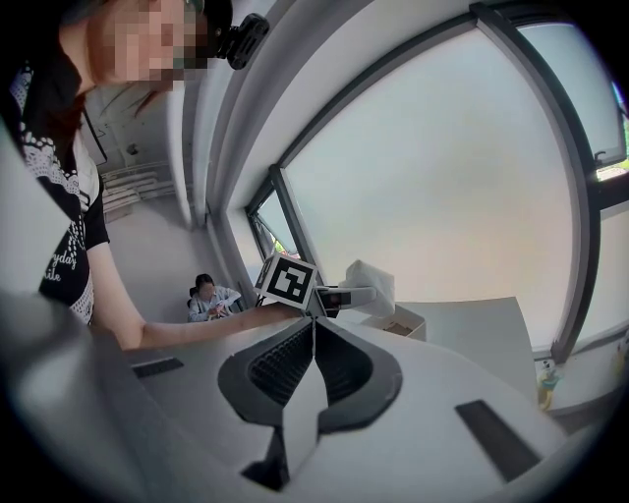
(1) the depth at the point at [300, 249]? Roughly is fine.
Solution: ~118 cm
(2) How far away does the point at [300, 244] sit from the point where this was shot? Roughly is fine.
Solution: ~116 cm
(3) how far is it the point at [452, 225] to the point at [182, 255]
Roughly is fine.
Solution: ~313 cm
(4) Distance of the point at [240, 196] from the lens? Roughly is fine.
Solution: ~141 cm
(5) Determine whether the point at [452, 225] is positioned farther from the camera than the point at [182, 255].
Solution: no
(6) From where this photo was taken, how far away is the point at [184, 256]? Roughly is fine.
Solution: ~195 cm
